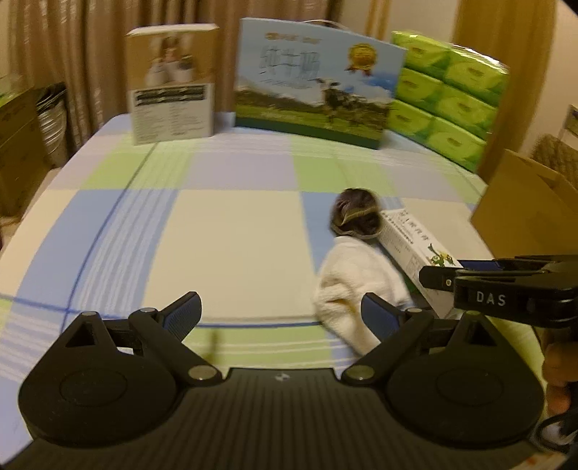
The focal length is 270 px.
How far into the scene is the point at 214,17, counting from the camera?
about 89.4cm
Which has the lower depth value, the point at 123,122 or the point at 403,260?
the point at 403,260
With the point at 205,285 as zero, what's the depth of the point at 246,140?
about 20.1cm
How much is the distance from the point at 246,140 to the point at 403,260?
about 30.1cm
How far is the point at 81,324 from where the picture was taken?
about 7.2cm
The point at 123,122 and the point at 214,17: distance?
about 87.1cm
